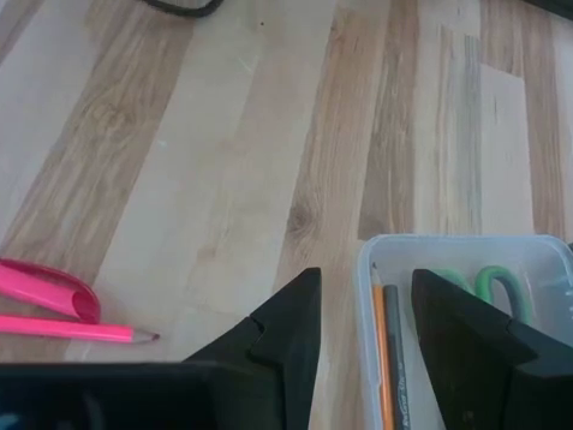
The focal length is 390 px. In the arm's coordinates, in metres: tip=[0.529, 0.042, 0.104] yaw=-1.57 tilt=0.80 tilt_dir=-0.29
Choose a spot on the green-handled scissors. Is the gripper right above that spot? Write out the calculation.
Green-handled scissors: at (483, 286)
Going straight down, the gripper lands at: (292, 330)
Offset right in the picture ≈ 0.113 m
Offset up in the picture ≈ 0.029 m
Picture right, in the arm's axes = (cos(yaw), sin(yaw)) = (cos(-1.57), sin(-1.57)) = (0.001, -1.000)
Picture up, in the arm's axes = (-sin(yaw), cos(yaw)) = (1.000, 0.001)
Move = offset right × picture right + offset up × picture up = 0.113 × (0.001, -1.000) + 0.029 × (1.000, 0.001) = (0.029, -0.113) m
New position = tip + move = (0.529, 0.042) + (0.029, -0.113) = (0.558, -0.071) m
Length of the move = √(0.029² + (-0.113)²) = 0.117 m
Lined up (within 0.02 m)? 0.117 ≥ 0.02, so no
